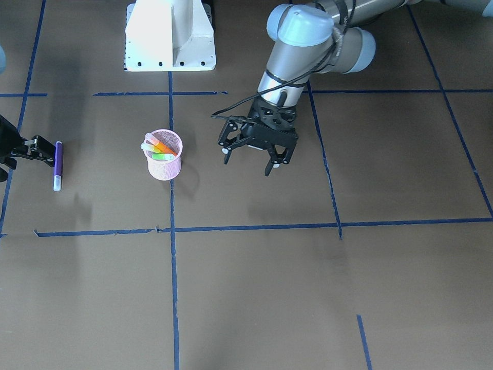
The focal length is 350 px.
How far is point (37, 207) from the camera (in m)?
0.843
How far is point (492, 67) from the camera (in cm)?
109.3
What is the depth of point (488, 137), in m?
0.979
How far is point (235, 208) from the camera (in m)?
0.865
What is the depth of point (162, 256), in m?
0.809
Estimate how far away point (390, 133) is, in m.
0.973
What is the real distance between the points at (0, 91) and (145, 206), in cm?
52.9
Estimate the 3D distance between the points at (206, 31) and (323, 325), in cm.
85.4
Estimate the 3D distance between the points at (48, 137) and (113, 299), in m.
0.450
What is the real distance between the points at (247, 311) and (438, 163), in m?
0.648
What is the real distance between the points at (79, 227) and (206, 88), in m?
0.516
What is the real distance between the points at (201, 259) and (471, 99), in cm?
92.8
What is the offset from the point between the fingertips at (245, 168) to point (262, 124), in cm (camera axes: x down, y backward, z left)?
-7.3, 11.3, -1.4
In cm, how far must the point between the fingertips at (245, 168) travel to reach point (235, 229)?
16.2
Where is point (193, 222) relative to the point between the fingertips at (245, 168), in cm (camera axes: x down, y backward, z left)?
12.4, -8.2, 11.2
